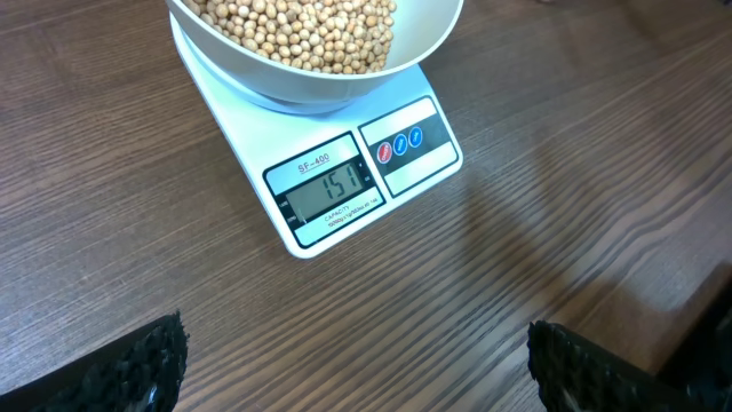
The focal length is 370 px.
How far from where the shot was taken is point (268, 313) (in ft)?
0.767

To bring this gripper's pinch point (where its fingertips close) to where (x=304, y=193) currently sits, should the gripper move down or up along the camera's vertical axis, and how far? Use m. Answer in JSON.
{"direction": "up", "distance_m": 0.042}

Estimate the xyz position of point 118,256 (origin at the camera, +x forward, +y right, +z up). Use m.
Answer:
(0.212, -0.143, -0.029)

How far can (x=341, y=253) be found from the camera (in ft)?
0.842

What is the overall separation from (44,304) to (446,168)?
0.855ft

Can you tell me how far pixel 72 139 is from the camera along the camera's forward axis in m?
0.216

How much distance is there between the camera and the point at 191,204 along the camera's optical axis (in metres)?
0.230

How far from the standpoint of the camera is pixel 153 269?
0.217 m

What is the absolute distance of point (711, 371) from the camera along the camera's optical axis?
0.322 m

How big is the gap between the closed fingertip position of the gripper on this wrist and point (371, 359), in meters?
0.169

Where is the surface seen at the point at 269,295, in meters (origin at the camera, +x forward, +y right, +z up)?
(0.236, -0.062, -0.056)

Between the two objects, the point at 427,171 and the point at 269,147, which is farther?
the point at 427,171

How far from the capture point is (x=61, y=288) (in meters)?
0.200

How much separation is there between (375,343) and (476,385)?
8.6 centimetres

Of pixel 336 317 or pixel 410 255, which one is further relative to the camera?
pixel 410 255

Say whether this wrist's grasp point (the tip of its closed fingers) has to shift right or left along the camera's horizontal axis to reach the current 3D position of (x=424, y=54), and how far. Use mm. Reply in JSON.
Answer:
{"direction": "right", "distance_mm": 30}

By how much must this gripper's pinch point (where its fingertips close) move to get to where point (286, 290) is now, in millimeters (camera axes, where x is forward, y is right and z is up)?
(145, -51, -20)

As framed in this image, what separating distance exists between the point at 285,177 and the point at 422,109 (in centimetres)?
11.6

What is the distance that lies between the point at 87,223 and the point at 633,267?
43.8cm

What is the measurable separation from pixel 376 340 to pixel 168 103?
0.682 feet

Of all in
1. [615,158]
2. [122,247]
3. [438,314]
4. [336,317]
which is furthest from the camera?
[615,158]

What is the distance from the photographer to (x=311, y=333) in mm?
240

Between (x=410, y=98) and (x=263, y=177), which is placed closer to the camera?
(x=263, y=177)

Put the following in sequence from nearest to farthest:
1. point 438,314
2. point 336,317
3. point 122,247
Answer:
point 122,247
point 336,317
point 438,314

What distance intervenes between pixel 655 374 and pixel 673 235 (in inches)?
5.54

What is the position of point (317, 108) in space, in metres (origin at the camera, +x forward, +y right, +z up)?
(0.226, -0.030, 0.060)

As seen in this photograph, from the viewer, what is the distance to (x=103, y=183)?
0.217 m
